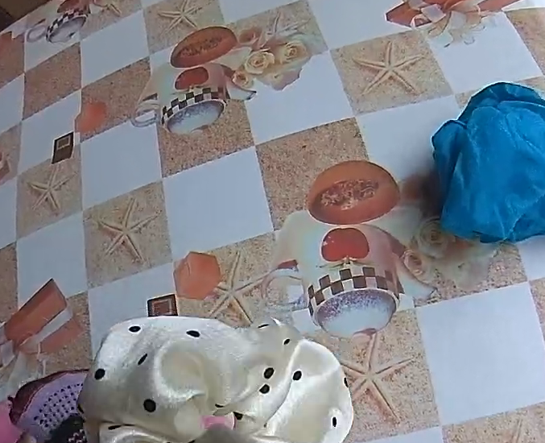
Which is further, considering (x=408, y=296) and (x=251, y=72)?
(x=251, y=72)

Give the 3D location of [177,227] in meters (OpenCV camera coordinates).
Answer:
(-0.060, 0.003, 0.314)

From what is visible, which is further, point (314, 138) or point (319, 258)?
point (314, 138)

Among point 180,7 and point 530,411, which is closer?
point 530,411

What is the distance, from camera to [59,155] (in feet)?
1.23

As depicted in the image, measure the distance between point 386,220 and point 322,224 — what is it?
0.04 metres

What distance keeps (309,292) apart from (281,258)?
27mm

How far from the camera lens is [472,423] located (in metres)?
0.22

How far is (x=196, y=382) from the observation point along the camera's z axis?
88mm

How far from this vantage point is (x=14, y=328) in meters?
0.32

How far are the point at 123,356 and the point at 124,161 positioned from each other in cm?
27.6

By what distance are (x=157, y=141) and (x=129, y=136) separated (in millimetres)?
27

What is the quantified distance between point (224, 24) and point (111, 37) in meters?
0.11

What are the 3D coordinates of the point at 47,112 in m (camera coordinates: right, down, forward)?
(-0.192, -0.106, 0.401)

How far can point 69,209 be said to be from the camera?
1.143 ft

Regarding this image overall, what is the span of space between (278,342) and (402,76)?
26.2 centimetres

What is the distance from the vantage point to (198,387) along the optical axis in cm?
8.8

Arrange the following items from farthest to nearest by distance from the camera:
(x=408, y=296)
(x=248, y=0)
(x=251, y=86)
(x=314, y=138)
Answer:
(x=248, y=0) > (x=251, y=86) > (x=314, y=138) > (x=408, y=296)

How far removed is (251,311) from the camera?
27.8 centimetres

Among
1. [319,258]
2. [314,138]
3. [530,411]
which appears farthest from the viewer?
[314,138]

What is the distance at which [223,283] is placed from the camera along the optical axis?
290 millimetres

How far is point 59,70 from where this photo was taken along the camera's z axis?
41.8 centimetres

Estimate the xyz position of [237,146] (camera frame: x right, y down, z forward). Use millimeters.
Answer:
(-22, -50, 325)
